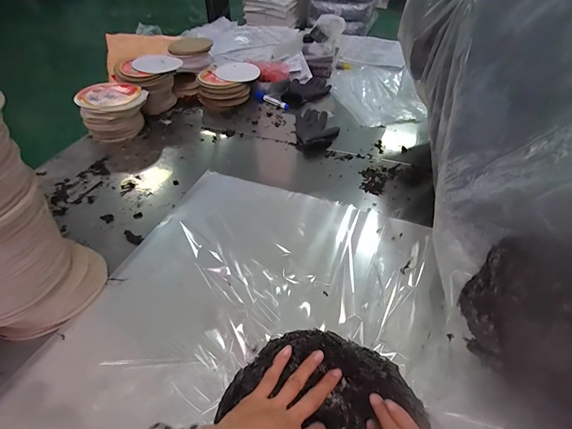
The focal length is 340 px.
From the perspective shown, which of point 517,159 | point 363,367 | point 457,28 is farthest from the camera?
point 457,28

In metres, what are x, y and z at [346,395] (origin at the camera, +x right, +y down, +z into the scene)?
(0.069, 0.206, 0.394)

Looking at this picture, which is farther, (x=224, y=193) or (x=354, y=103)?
(x=354, y=103)

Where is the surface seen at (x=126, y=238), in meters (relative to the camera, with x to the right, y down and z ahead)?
(-0.306, 0.045, 0.656)

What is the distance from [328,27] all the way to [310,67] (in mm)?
146

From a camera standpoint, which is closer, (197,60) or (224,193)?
(224,193)

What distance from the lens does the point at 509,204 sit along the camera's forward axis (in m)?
0.412

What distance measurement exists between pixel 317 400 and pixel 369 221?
0.434 metres

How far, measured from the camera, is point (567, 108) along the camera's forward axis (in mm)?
422

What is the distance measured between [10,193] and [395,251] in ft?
1.941

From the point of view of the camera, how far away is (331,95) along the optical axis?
1.116 m

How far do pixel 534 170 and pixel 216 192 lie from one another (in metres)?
0.548

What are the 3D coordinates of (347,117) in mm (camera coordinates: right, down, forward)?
(180, -287, 1007)

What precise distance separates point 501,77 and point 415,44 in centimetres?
34.7

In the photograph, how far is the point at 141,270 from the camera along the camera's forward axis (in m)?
0.588

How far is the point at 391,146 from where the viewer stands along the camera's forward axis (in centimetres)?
91.9

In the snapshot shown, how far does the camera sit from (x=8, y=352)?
19.46 inches

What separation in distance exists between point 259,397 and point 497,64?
0.574m

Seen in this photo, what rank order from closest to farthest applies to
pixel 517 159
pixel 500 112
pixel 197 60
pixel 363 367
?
pixel 363 367, pixel 517 159, pixel 500 112, pixel 197 60

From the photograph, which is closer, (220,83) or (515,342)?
(515,342)

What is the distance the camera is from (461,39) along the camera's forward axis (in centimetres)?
59.5

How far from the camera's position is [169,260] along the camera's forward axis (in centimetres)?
60.7

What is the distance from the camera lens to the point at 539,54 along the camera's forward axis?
489 mm
